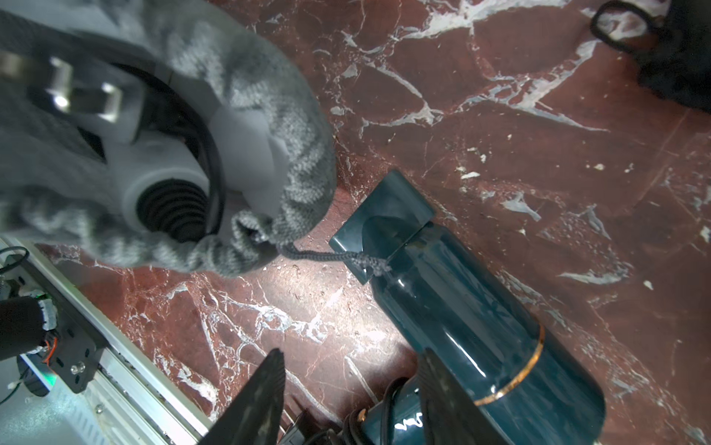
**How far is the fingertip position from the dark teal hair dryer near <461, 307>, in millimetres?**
Distance is 70 mm.

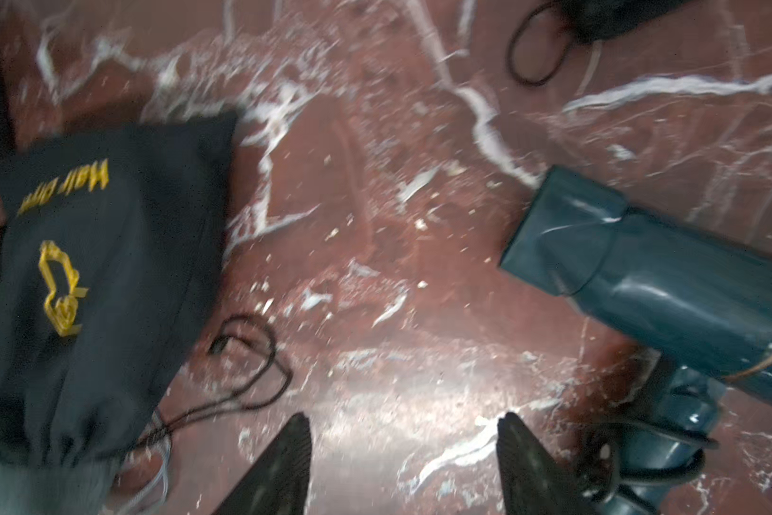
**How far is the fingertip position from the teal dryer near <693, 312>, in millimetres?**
Distance is 150 mm.

